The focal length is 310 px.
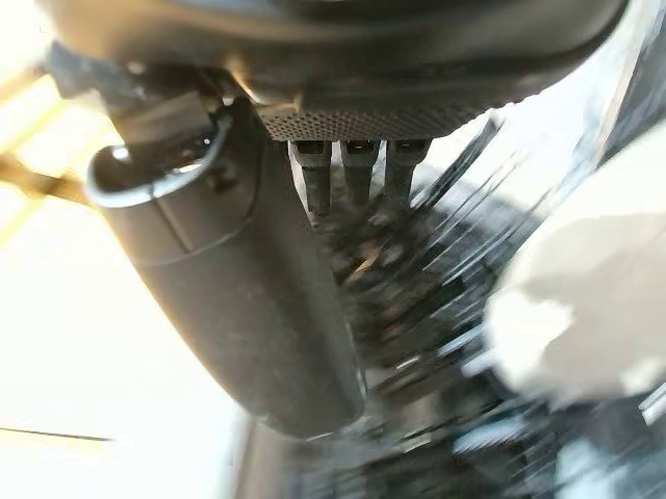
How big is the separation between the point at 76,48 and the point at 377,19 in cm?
3.9

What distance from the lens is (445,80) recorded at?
0.165 feet

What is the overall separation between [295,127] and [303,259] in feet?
0.115

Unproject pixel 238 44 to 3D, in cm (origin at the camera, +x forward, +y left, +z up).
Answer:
(4.1, 1.2, 2.8)

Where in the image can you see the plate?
(582,311)

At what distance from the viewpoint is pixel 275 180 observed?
0.185 ft

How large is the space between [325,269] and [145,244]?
1.48 inches

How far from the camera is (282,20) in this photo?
0.129 ft

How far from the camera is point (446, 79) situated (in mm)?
50

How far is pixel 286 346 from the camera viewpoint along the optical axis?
2.75 inches

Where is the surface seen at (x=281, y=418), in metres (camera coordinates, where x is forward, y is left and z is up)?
(0.086, 0.014, -0.043)

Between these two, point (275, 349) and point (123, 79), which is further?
point (275, 349)

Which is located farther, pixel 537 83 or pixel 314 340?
pixel 314 340

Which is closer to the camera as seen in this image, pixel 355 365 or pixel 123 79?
pixel 123 79

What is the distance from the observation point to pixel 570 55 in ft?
0.154

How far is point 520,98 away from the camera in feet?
0.182

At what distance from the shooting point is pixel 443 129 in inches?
3.07

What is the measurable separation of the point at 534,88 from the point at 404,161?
76 mm
